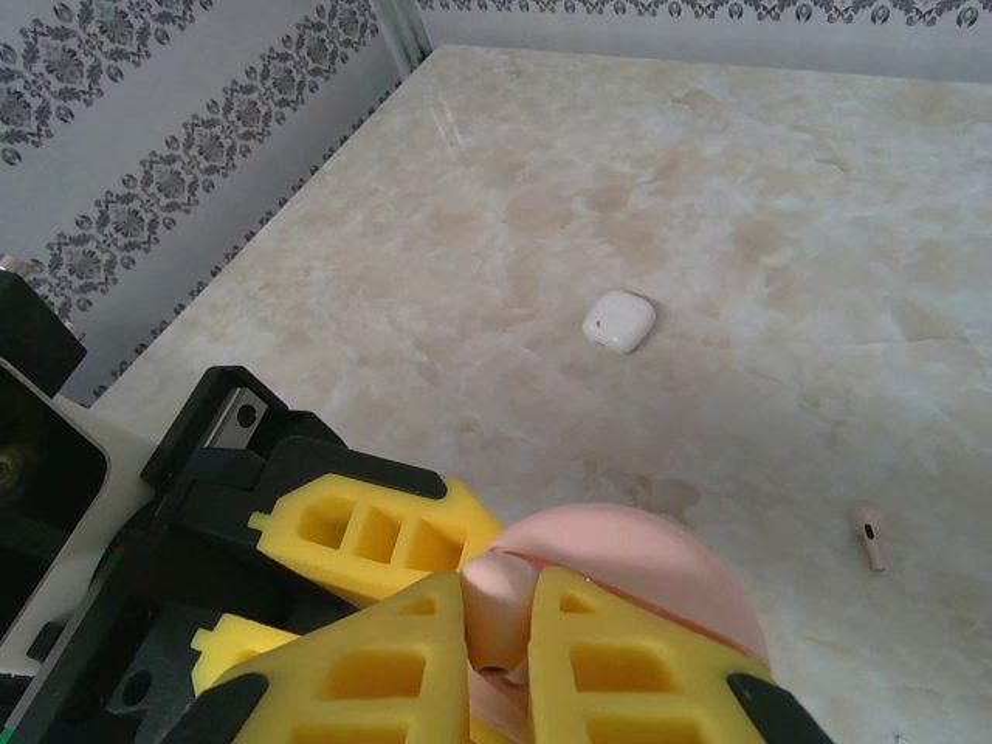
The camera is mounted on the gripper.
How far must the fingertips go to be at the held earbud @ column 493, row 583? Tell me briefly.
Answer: The held earbud @ column 493, row 583 is 1.1 centimetres away.
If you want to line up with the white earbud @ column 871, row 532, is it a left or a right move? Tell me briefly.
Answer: Right for the white earbud @ column 871, row 532.
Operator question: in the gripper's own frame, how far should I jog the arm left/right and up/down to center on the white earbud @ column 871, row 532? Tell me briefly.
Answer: Shift 19.8 centimetres right and 13.9 centimetres down.
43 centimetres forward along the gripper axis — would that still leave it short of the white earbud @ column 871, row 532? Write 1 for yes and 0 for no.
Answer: 0
